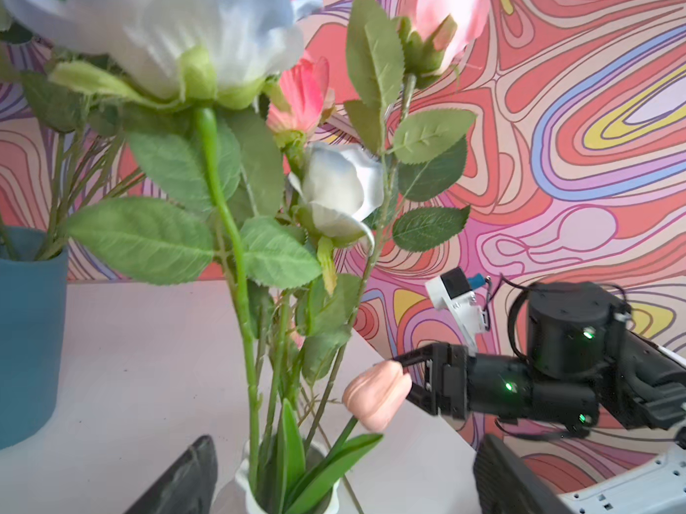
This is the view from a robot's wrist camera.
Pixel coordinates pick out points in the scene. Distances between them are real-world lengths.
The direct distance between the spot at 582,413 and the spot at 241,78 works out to 36 cm.
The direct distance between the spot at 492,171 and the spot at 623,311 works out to 54 cm.
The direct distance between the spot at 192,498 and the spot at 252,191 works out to 12 cm.
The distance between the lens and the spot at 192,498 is 8 cm.
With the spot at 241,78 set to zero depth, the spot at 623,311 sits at 14 cm.
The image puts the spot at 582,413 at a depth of 29 cm.
